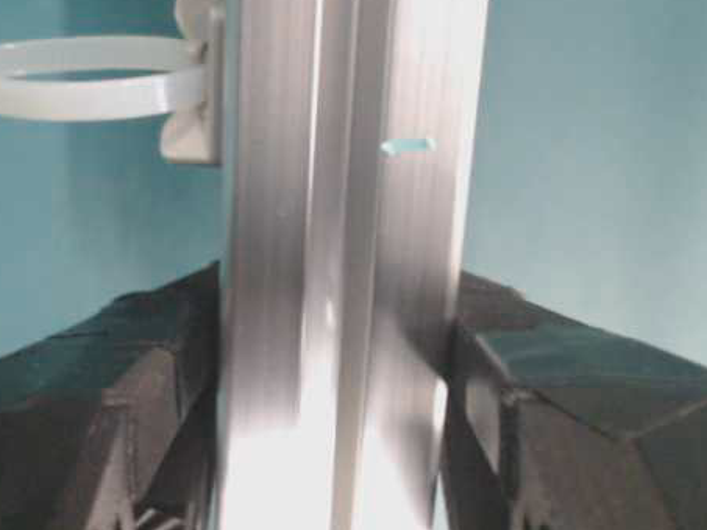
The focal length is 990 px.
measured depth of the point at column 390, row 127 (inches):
4.7
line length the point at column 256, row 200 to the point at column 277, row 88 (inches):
0.5
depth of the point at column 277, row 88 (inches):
4.6
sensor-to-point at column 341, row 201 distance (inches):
4.8
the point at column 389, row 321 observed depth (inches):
4.9
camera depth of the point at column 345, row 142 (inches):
4.7
